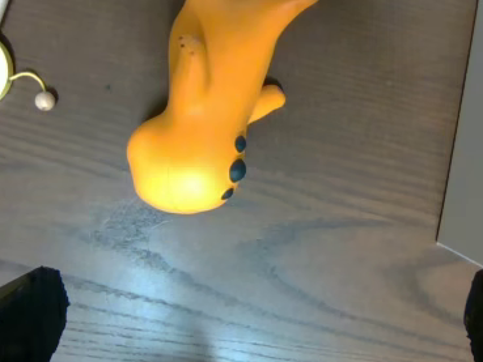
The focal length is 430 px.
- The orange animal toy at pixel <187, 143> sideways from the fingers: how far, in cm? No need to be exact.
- Just about 4 cm to the left.
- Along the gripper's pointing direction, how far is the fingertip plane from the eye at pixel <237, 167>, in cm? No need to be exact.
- It's 13 cm.
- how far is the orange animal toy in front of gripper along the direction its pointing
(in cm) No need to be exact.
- 13 cm forward.
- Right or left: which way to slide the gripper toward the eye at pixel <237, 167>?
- It's left for the eye at pixel <237, 167>.
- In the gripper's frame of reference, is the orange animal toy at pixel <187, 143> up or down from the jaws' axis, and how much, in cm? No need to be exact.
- Move 3 cm down.
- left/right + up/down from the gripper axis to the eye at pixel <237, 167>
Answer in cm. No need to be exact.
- Shift 1 cm to the left and 4 cm down.
